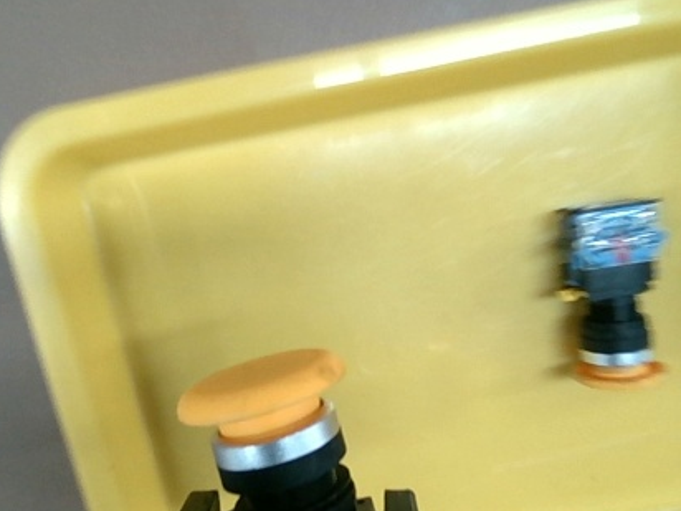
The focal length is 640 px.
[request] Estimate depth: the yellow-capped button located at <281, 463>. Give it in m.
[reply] 0.13 m
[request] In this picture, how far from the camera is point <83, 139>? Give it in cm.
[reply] 25 cm
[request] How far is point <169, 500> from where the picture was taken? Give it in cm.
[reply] 30 cm
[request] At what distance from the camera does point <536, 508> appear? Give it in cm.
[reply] 30 cm
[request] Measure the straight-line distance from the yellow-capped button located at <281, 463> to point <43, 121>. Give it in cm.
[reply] 18 cm
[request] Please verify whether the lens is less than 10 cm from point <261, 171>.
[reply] Nope
